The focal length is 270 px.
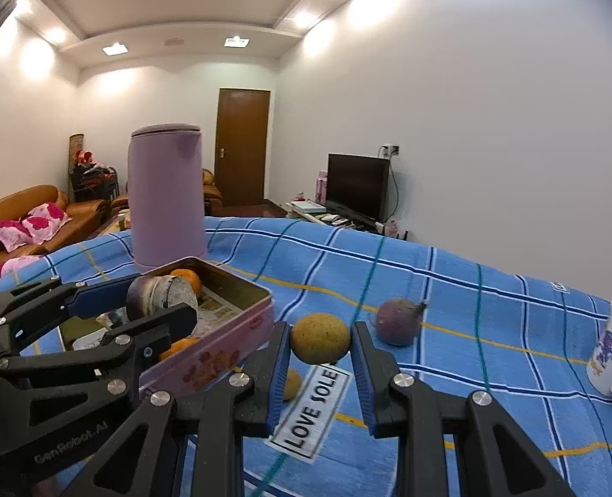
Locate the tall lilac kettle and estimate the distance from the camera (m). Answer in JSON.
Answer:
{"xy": [167, 197], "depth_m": 0.345}

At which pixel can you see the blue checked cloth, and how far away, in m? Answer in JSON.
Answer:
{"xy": [466, 292], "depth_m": 0.300}

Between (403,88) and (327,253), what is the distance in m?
1.760

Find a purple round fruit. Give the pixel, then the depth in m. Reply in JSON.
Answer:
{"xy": [398, 321], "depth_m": 0.241}

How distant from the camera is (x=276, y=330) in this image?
11.0 centimetres

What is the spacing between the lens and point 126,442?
43 mm

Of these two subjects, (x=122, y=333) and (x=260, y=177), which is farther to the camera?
(x=260, y=177)

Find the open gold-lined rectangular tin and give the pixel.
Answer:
(246, 305)

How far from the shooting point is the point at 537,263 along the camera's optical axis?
2.876 ft

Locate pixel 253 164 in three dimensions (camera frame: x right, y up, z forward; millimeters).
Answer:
(-894, 1439, 4282)

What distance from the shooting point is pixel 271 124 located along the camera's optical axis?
414.4 cm

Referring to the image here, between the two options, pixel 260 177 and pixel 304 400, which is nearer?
pixel 304 400

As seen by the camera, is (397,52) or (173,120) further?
(173,120)

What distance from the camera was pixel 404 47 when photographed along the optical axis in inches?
56.21

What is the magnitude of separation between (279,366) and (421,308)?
0.639 feet

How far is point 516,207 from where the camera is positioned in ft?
3.174

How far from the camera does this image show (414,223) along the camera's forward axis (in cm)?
162.8

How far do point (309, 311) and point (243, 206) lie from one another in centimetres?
433.7

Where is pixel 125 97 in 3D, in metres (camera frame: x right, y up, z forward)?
(-2.916, 2.462, 2.990)

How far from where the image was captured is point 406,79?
1.491m

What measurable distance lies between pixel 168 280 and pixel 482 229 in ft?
4.758
